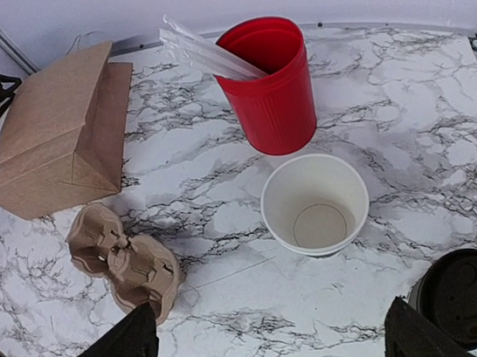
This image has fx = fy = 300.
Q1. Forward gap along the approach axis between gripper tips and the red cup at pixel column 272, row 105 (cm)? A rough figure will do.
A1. 25 cm.

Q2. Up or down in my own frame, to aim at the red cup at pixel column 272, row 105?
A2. Up.

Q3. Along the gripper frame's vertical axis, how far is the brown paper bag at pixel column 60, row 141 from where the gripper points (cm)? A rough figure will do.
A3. Down: 4 cm.

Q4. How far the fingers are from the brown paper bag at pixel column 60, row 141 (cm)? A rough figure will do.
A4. 42 cm.

